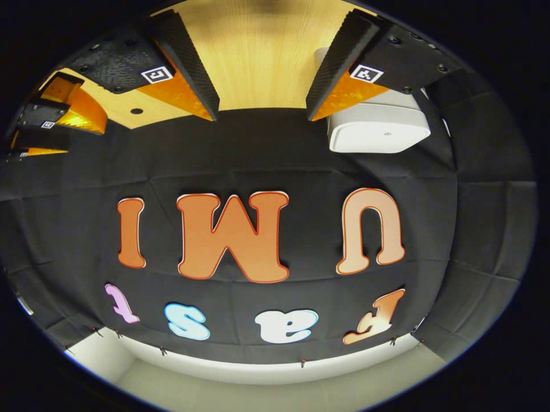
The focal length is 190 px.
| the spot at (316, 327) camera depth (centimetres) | 59 |
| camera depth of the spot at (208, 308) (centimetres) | 56 |
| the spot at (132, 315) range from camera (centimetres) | 55 |
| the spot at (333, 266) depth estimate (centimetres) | 58 |
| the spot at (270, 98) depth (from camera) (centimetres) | 52 |
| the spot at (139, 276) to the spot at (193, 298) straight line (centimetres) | 26 |
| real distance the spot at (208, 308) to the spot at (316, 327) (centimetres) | 44 |
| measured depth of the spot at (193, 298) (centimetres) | 56 |
